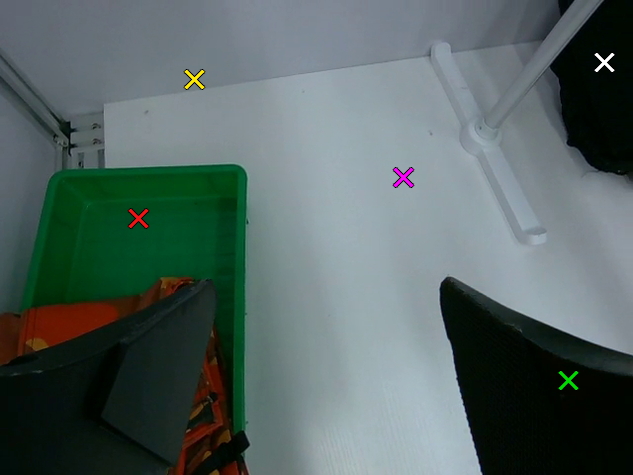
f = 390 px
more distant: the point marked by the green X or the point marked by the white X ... The point marked by the white X.
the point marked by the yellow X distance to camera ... 23.4 inches.
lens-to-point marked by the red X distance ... 20.8 inches.
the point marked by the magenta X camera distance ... 22.5 inches.
